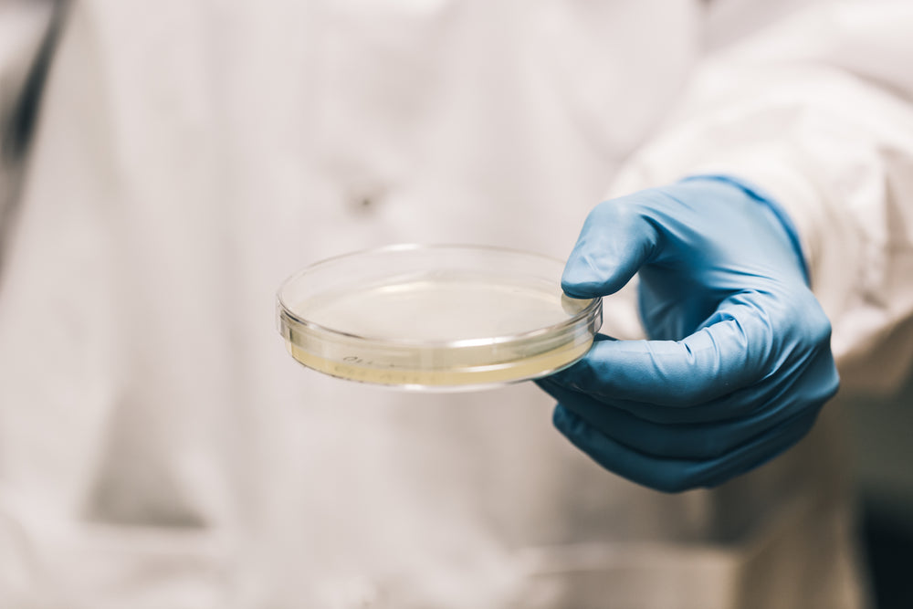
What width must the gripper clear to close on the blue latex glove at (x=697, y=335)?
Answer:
Roughly 100 mm
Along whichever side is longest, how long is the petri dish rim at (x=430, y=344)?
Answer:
Roughly 88 mm
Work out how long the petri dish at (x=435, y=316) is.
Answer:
Roughly 97 mm
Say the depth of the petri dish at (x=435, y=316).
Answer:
Roughly 304 mm
